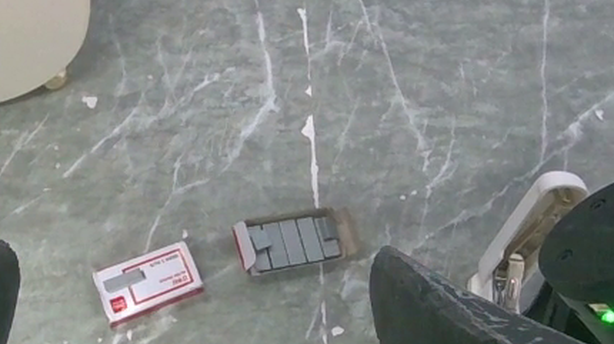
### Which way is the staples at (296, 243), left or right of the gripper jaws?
Right.

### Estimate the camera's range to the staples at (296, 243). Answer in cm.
About 45.6 centimeters.

